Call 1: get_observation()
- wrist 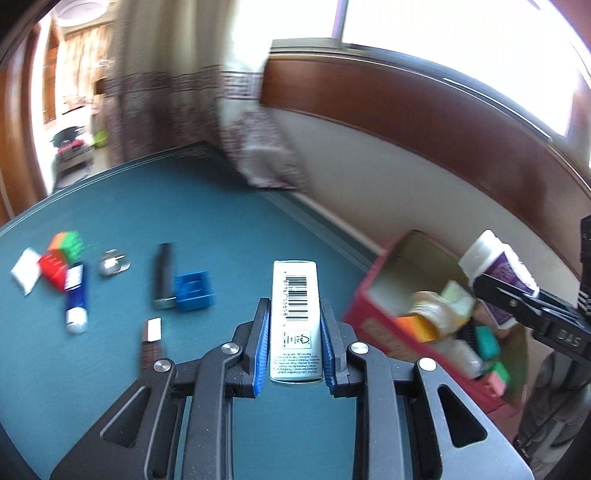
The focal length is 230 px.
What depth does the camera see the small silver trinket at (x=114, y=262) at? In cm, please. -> Seen from the camera, the small silver trinket at (x=114, y=262) lies at a depth of 20.2cm.
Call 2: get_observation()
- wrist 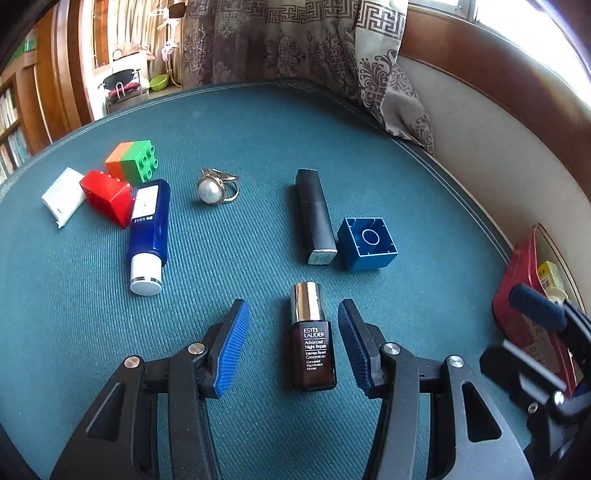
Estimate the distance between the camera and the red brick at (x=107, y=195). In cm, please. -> The camera sees the red brick at (x=107, y=195) at a depth of 12.1cm.
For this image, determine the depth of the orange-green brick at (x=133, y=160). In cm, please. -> The orange-green brick at (x=133, y=160) is at a depth of 14.6cm.
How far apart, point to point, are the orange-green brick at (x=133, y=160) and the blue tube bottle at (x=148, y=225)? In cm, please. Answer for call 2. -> Measured in 3D, the distance from the orange-green brick at (x=133, y=160) to the blue tube bottle at (x=148, y=225) is 7.4cm.
